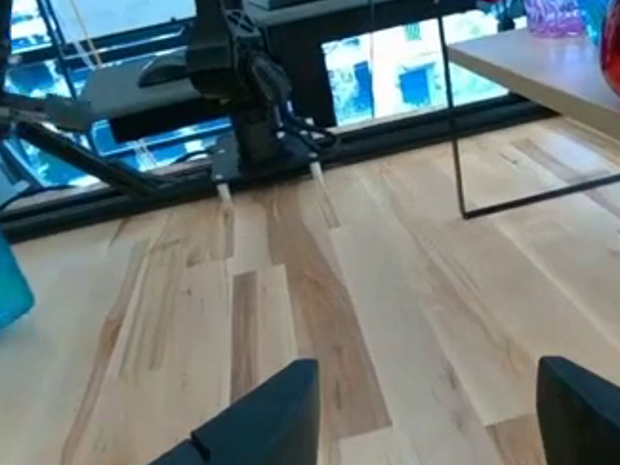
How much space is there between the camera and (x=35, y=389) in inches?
17.22

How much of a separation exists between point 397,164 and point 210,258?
246mm

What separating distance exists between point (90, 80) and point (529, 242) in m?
1.114

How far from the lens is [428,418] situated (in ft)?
1.050

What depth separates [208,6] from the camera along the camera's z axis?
67.1cm

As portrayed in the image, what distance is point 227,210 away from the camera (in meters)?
0.687

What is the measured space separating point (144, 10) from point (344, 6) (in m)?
2.266

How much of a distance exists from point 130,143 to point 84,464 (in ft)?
2.645

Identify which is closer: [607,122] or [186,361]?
[607,122]

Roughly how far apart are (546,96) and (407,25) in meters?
0.881

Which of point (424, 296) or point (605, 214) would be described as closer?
point (424, 296)

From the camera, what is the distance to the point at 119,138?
42.68 inches

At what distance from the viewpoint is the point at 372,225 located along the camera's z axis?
56.4 cm

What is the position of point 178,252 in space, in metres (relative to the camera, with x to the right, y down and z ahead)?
(-0.123, 0.020, 0.608)

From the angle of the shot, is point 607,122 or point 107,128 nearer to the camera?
point 607,122

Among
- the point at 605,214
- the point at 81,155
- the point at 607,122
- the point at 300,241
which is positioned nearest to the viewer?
the point at 607,122

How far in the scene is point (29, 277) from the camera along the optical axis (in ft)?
2.082

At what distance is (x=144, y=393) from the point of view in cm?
40.4

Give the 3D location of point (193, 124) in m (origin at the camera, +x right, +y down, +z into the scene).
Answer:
(-0.191, -0.179, 1.084)

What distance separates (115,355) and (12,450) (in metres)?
0.095

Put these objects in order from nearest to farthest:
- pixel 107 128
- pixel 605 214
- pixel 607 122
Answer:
pixel 607 122 < pixel 605 214 < pixel 107 128

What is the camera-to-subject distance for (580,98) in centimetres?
27.8

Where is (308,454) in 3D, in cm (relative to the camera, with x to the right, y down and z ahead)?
(0.0, 3.3, 8.9)
